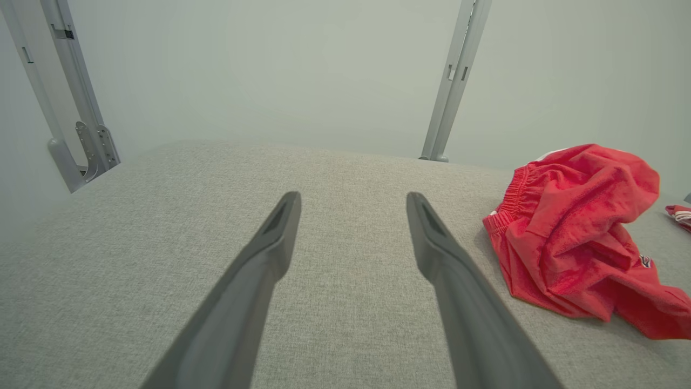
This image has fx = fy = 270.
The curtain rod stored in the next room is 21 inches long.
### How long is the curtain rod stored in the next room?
The curtain rod is 21 inches long.

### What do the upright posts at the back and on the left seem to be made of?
They seem to be made of metal.

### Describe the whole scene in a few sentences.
Two dark gripper fingers reach over a light grey, textured surface. A crumpled red garment lies on the right, with part of another reddish item at the right edge. Pale panels with metal uprights stand behind and to the left.

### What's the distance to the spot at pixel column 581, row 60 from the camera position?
0.675 metres

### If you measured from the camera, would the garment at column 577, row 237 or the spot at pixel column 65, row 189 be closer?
The garment at column 577, row 237

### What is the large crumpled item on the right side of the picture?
A red garment

